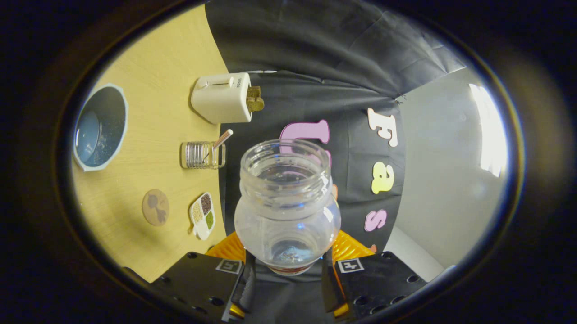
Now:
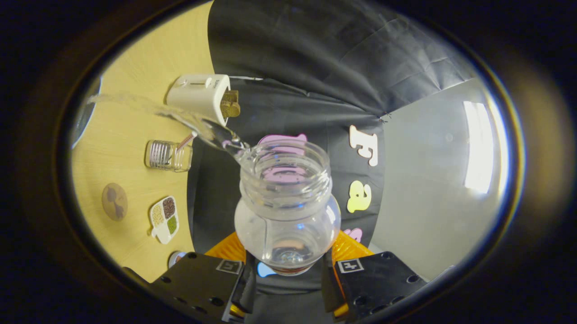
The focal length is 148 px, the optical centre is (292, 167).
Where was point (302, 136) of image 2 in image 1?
[322, 121]
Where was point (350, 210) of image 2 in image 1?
[375, 191]
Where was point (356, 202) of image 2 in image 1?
[380, 183]
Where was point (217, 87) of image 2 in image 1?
[240, 85]
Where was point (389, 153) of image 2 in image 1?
[407, 133]
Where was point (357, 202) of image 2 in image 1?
[380, 183]
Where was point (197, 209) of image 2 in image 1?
[230, 201]
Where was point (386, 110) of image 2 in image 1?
[400, 92]
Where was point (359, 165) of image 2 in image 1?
[380, 146]
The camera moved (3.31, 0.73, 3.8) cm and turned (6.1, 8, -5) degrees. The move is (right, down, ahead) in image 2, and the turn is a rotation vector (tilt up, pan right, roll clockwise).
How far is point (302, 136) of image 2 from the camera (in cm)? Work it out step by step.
Match in image 1: (322, 121)
Lens distortion: too large to triangulate
Estimated depth ≈ 89.0 cm
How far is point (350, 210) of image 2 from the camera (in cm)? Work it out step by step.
Match in image 1: (375, 191)
Lens distortion: too large to triangulate
Estimated depth ≈ 96.1 cm
